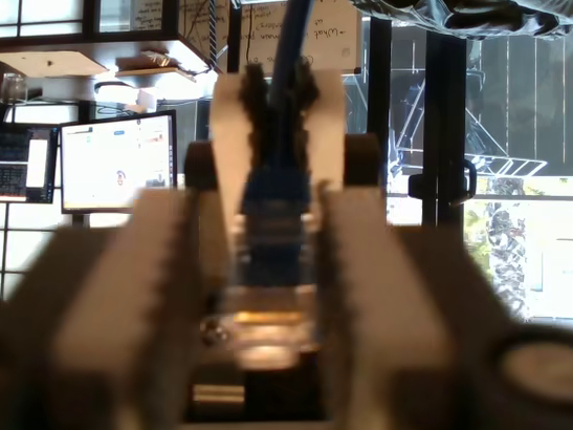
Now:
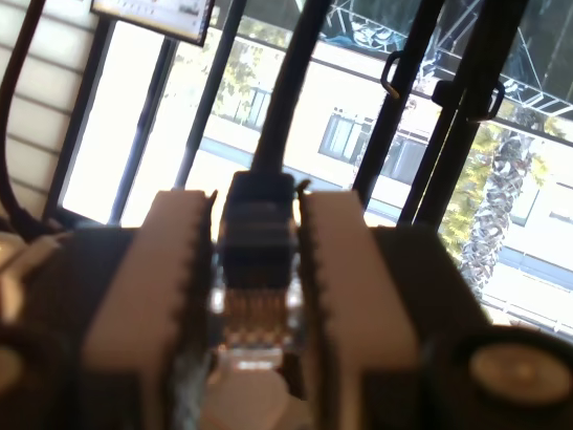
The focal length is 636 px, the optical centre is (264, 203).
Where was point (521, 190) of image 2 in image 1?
[525, 256]
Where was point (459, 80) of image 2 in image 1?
[428, 171]
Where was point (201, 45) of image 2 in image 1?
hidden
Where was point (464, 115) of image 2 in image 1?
[445, 201]
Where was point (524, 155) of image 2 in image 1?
[515, 223]
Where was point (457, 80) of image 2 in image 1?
[426, 171]
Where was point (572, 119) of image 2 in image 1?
[547, 174]
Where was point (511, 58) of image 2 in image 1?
[469, 136]
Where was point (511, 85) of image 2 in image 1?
[479, 161]
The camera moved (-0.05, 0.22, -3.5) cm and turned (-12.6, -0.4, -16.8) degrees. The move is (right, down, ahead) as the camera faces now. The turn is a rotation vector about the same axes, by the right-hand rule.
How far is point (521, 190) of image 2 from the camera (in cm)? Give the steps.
Same point in image 1: (525, 256)
Lens distortion: small
With the camera's turn undone = (525, 256) rotated by (12.6, 0.4, 16.8) degrees = (522, 191)
Shift in x = 522 − 521 = 1 px, too small to triangulate
Depth ≈ 317.1 cm
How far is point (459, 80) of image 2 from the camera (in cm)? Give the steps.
Same point in image 1: (428, 171)
Lens distortion: small
With the camera's turn undone = (428, 171) rotated by (12.6, 0.4, 16.8) degrees = (460, 81)
Shift in x = 460 − 459 = 1 px, too small to triangulate
Depth ≈ 251.5 cm
